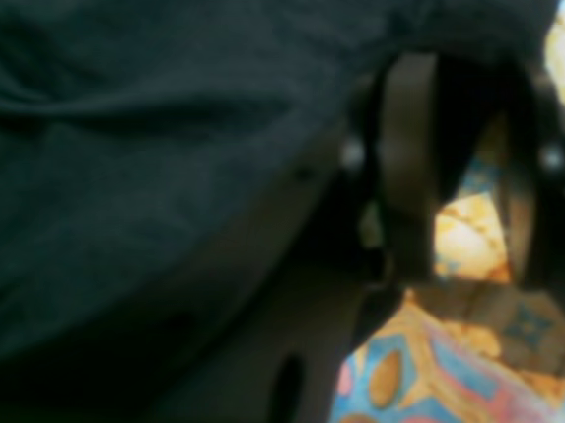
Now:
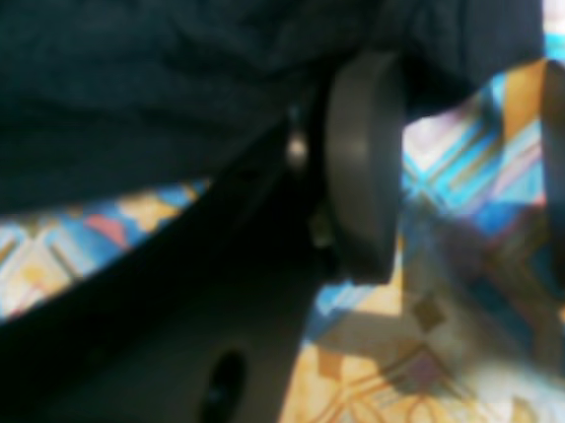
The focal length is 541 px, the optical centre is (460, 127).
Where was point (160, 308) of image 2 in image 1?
on the gripper
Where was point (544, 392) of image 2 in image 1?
out of view
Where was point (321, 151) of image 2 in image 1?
on the gripper
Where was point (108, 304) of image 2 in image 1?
on the gripper
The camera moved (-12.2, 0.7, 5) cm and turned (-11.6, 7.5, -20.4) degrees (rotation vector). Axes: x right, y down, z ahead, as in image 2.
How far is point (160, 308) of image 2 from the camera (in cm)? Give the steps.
In image 1: it moves with the camera, so can't triangulate
Depth ≈ 5.7 cm
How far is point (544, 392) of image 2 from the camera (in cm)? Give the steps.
In image 1: out of view, so can't triangulate
Depth ≈ 12.8 cm
